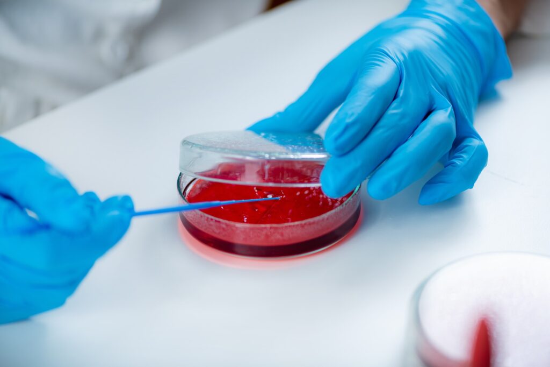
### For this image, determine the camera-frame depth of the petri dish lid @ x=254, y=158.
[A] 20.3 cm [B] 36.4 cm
B

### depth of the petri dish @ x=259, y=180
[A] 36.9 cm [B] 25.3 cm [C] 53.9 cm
A

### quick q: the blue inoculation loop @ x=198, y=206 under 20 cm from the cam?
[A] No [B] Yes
A

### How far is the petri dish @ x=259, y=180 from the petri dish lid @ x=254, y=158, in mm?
12 mm.

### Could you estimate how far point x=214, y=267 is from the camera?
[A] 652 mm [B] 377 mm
B

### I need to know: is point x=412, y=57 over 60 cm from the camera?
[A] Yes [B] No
B

